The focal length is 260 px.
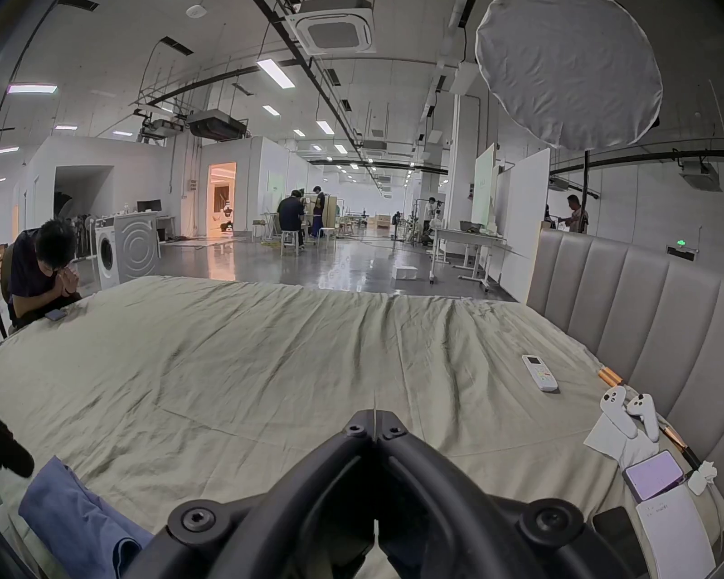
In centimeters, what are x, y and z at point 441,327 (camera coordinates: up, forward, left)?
(-11.1, 72.2, -23.3)

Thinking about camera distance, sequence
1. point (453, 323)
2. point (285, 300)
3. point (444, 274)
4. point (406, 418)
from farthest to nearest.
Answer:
point (444, 274)
point (285, 300)
point (453, 323)
point (406, 418)

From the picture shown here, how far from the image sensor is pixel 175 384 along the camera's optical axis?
0.379 m

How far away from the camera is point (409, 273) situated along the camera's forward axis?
332.6 centimetres

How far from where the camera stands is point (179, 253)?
4.636m

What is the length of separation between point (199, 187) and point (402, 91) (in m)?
6.389

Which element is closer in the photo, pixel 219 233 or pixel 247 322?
pixel 247 322

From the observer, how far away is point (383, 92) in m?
5.862

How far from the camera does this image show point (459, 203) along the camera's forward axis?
17.579 feet

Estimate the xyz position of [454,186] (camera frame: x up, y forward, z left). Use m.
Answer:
(2.363, 5.307, -2.061)

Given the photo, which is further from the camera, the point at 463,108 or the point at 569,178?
the point at 569,178

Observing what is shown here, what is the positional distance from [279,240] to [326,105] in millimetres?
4068

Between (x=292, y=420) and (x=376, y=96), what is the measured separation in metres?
8.155

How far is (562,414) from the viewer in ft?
1.144

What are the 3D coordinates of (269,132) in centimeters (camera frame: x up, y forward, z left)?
(481.6, 670.0, 289.1)

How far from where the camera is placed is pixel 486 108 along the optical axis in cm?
470.2

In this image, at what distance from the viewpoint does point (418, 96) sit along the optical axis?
225.38 inches

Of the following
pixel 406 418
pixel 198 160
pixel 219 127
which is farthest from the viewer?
pixel 198 160

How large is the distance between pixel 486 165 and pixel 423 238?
3.479m

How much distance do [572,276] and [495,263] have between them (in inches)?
119.57

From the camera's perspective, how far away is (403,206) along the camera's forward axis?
280.87 inches

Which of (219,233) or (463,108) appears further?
(219,233)

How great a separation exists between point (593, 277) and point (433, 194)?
276.42 inches
